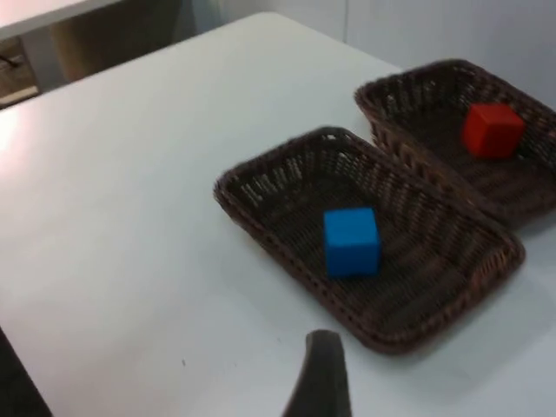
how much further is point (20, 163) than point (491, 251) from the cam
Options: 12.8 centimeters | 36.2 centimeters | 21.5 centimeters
21.5 centimeters
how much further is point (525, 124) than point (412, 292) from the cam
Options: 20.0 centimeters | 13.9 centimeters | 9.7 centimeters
13.9 centimeters
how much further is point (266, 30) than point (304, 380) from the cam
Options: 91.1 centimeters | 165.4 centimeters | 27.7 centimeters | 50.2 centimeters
91.1 centimeters
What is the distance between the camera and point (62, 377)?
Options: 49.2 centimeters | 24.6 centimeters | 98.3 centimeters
49.2 centimeters
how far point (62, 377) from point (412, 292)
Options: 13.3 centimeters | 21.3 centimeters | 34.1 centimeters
34.1 centimeters
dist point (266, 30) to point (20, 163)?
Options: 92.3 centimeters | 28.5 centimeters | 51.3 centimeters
51.3 centimeters
